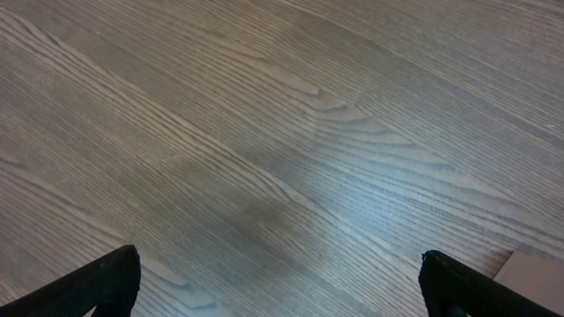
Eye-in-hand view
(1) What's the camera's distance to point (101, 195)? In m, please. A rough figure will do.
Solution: approximately 0.36 m
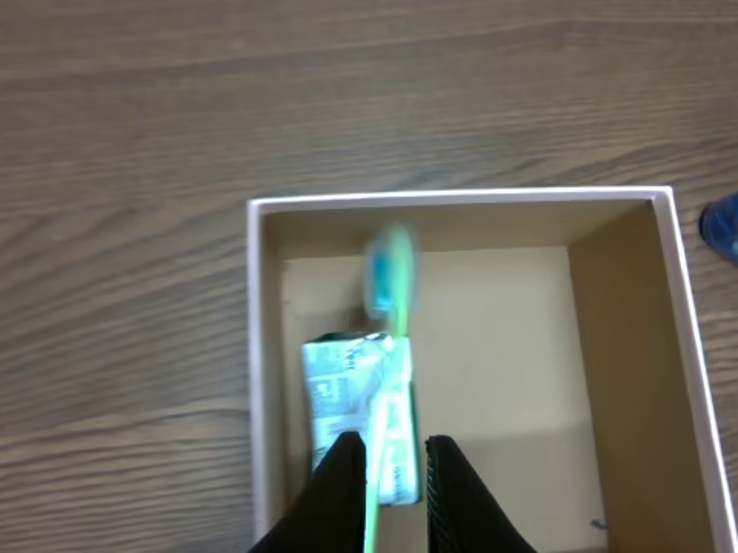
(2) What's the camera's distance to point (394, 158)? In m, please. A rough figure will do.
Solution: approximately 0.32 m
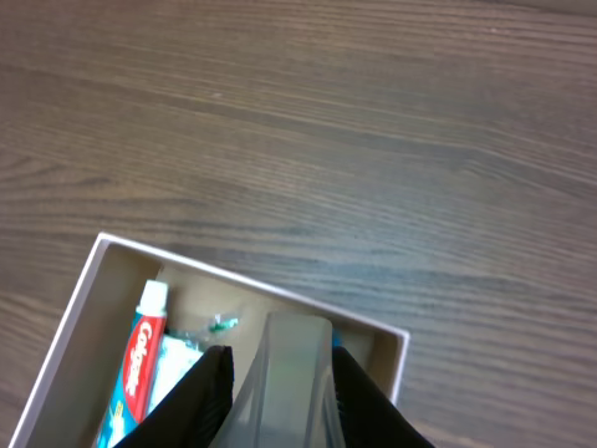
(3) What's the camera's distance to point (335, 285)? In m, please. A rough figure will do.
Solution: approximately 0.32 m
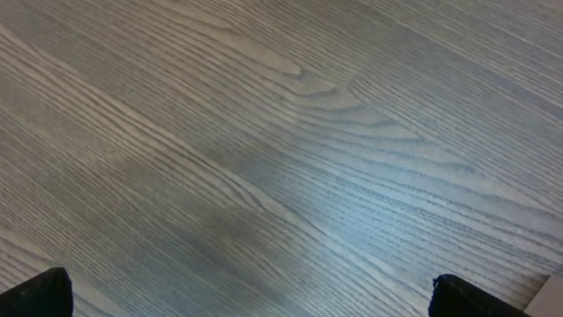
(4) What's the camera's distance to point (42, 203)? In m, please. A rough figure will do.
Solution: approximately 0.34 m
